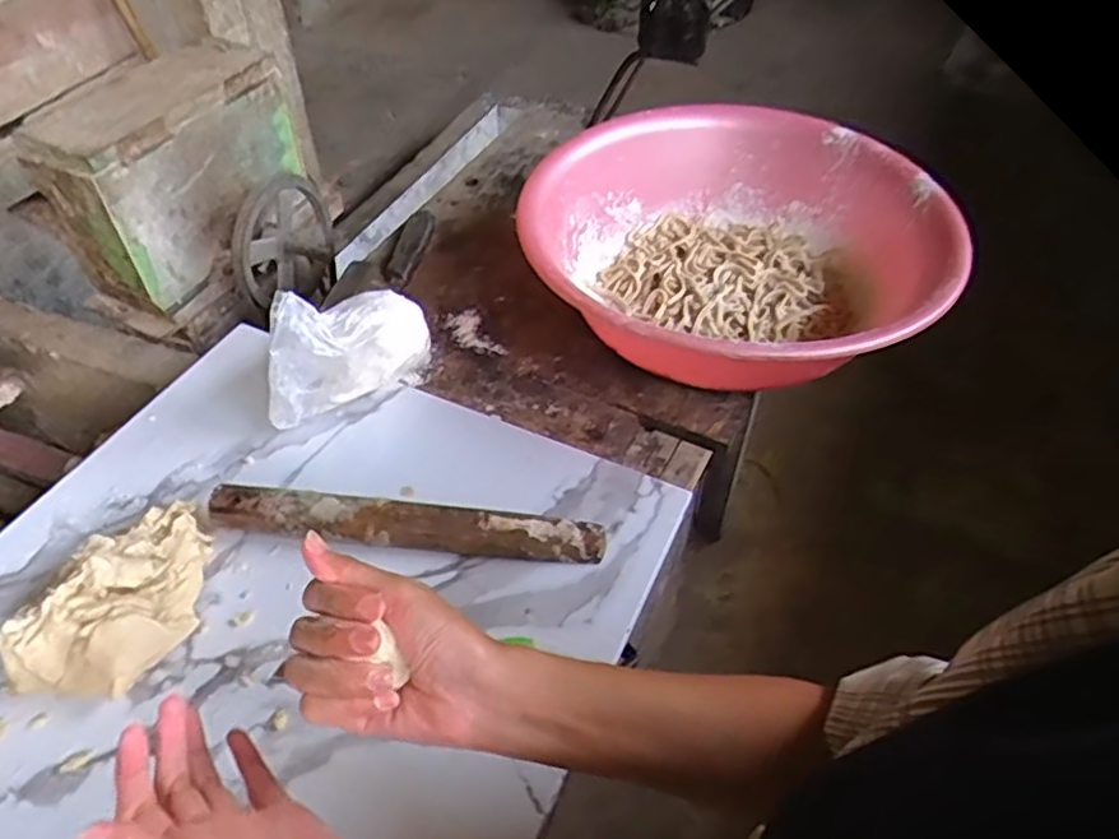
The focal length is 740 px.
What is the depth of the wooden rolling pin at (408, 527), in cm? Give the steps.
Opposite edges: (208, 504), (606, 547)
Real size ≈ 31.6 cm
Size in pixels = √((606 − 208)² + (547 − 504)²) = 400 px
Depth = focal length × real size / size in pixels = 740 × 31.6 / 400 = 58.5 cm
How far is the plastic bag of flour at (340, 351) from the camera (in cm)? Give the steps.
Opposite edges: (269, 359), (430, 359)
Real size ≈ 14.6 cm
Size in pixels = 430 − 269 = 161 px
Depth = focal length × real size / size in pixels = 740 × 14.6 / 161 = 67.1 cm
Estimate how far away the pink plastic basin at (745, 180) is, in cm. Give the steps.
Opposite edges: (522, 246), (973, 246)
Real size ≈ 46.1 cm
Size in pixels = 973 − 522 = 451 px
Depth = focal length × real size / size in pixels = 740 × 46.1 / 451 = 75.6 cm
